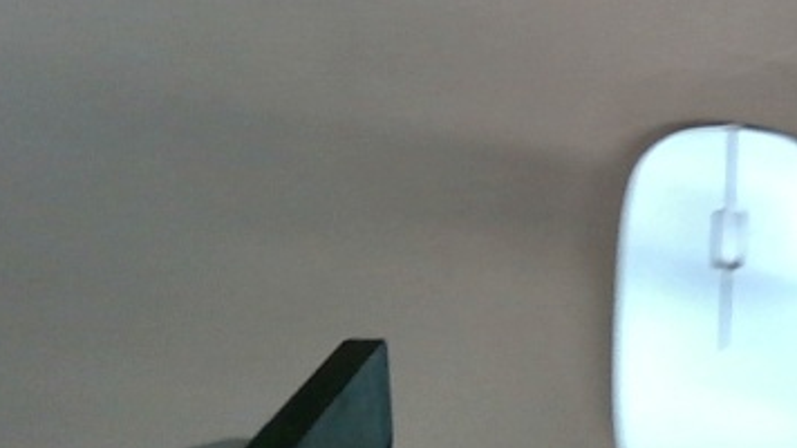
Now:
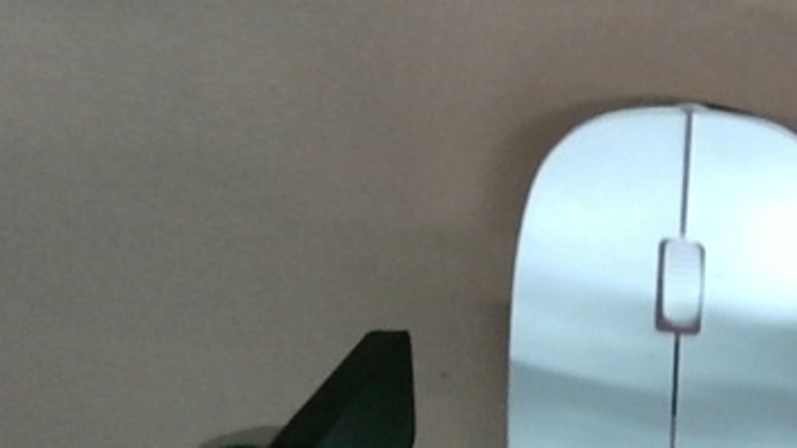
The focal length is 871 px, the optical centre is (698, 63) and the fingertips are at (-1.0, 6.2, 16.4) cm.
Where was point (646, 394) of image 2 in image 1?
[705, 309]
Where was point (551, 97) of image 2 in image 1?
[640, 121]
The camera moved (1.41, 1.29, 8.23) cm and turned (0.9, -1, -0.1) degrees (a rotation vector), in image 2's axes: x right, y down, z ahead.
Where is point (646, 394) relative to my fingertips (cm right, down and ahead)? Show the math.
Match in image 1: (705, 309)
Lens distortion: small
With the camera's turn undone = (705, 309) rotated by (-0.9, 1, 0.1) degrees = (720, 324)
Parallax in x = 720 - 646 = 74 px
Pixels from centre = 720 - 698 = 22 px
Depth = (focal length * move right - pixels from centre * move ahead) / parallax = (871 * 1.41 - 22 * 8.23) / 74 = (1228.11 - 181.06) / 74 = 1047.05 / 74 = 14.1 cm
Right of the camera = (x - centre x) * depth / focal length = (646 - 698) * 14.1 / 871 = -0.8 cm
Down from the camera = (y - centre y) * depth / focal length = (394 - 63) * 14.1 / 871 = 5.4 cm
Offset = (right, down, depth) - fingertips = (-0.8, 5.4, 14.1) - (-1.0, 6.2, 16.4) = (0.2, -0.8, -2.3) cm
Between the fingers? yes
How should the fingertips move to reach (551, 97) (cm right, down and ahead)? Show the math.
Match in image 1: (640, 121)
Lens distortion: small
With the camera's turn undone = (640, 121) rotated by (-0.9, 1, 0.1) degrees = (655, 135)
Parallax in x = 655 - 551 = 104 px
Pixels from centre = 655 - 698 = -43 px
Depth = (focal length * move right - pixels from centre * move ahead) / parallax = (871 * 1.41 - (-43) * 8.23) / 104 = (1228.11 - (-353.89)) / 104 = 1582 / 104 = 15.2 cm
Right of the camera = (x - centre x) * depth / focal length = (551 - 698) * 15.2 / 871 = -2.6 cm
Down from the camera = (y - centre y) * depth / focal length = (97 - 63) * 15.2 / 871 = 0.6 cm
Offset = (right, down, depth) - fingertips = (-2.6, 0.6, 15.2) - (-1.0, 6.2, 16.4) = (-1.6, -5.6, -1.2) cm
Between the fingers? no
